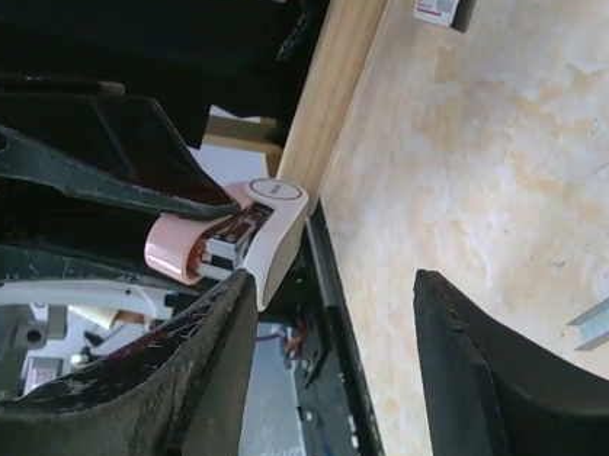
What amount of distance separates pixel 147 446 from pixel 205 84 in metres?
0.475

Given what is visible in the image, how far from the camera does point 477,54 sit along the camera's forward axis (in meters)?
0.360

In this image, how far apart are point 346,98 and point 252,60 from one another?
13.3 centimetres

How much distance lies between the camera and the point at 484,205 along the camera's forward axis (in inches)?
13.25

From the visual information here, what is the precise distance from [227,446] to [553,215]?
221mm

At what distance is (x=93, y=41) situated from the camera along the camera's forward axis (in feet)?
1.489

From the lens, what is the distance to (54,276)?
209 mm

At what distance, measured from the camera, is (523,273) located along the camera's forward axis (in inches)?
11.65

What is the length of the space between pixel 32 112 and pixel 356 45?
381 millimetres

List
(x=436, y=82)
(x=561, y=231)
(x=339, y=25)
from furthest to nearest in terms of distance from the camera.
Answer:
(x=339, y=25), (x=436, y=82), (x=561, y=231)

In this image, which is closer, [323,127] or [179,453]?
[179,453]

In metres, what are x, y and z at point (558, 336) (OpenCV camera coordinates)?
(0.122, 0.052, 0.266)

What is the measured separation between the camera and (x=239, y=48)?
46.8 centimetres

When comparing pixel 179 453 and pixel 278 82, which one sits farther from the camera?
pixel 278 82

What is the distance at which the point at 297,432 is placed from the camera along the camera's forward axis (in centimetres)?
62.1

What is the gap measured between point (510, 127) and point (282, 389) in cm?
46.7

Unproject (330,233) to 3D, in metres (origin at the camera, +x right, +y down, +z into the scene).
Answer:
(0.029, 0.005, 0.611)

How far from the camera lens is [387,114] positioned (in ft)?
1.624

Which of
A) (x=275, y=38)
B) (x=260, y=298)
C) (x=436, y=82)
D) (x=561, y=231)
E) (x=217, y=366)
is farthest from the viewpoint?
(x=275, y=38)

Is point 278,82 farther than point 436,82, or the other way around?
point 278,82

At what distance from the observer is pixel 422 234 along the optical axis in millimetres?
410

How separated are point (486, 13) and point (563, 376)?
13.02 inches

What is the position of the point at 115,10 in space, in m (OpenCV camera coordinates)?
(-0.150, -0.173, 0.458)
